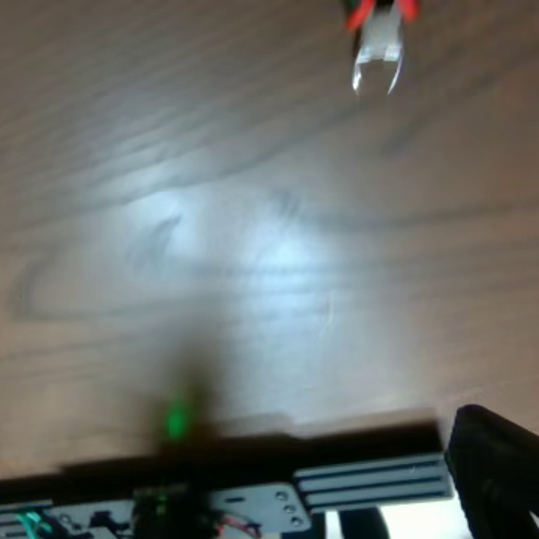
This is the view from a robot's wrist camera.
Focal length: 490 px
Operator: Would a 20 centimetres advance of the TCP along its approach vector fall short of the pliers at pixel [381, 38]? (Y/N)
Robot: N
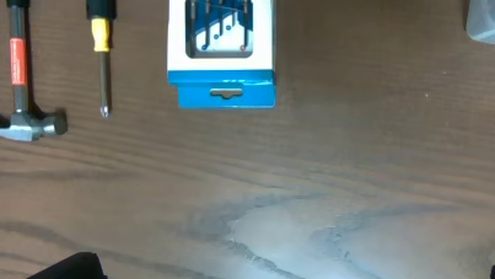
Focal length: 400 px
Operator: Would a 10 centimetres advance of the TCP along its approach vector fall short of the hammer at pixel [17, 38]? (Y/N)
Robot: Y
